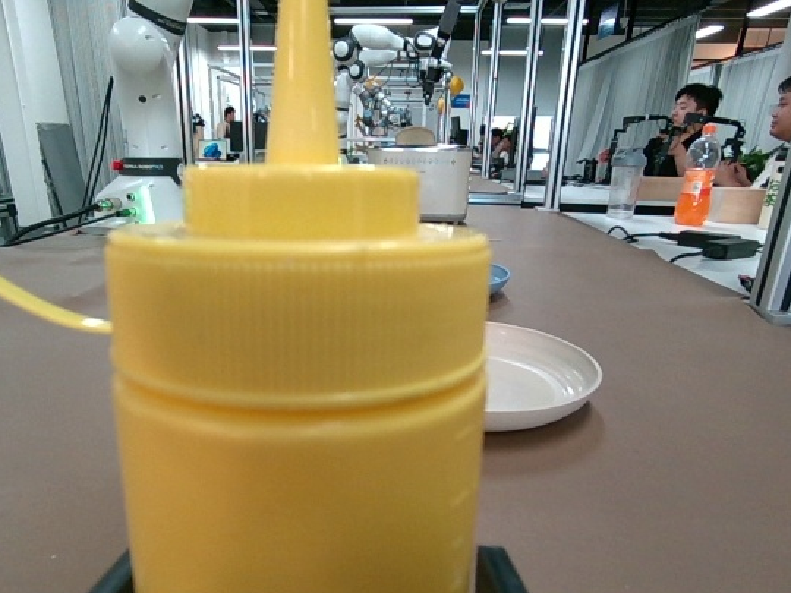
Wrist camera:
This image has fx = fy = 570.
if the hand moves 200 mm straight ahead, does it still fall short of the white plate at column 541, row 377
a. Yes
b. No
a. Yes
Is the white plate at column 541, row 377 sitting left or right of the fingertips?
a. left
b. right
b. right
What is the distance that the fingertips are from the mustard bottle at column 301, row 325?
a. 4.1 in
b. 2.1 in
a. 4.1 in
